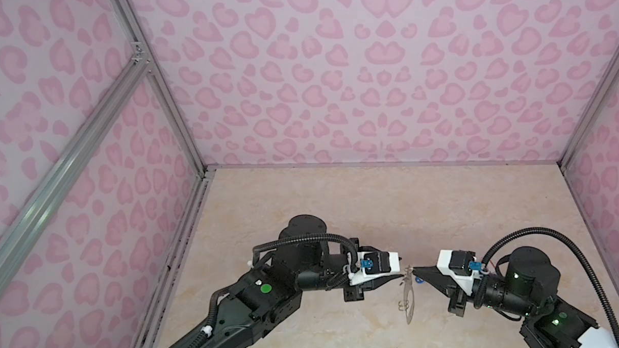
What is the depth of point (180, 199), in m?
1.168
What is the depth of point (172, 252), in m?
1.085
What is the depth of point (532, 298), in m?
0.577
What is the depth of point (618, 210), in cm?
103.1
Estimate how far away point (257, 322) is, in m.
0.507
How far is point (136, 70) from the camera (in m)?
0.887
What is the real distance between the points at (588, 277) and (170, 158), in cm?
106.7
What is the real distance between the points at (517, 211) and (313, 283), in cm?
74.6
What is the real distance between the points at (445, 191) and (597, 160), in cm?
44.3
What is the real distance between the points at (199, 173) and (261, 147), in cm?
23.5
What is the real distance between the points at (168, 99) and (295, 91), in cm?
34.3
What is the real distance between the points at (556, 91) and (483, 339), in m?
0.700
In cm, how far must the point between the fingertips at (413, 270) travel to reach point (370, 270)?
16.5
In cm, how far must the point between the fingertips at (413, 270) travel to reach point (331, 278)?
16.9
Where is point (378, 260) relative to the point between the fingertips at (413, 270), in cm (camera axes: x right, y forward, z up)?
-7.0, -15.0, 4.3
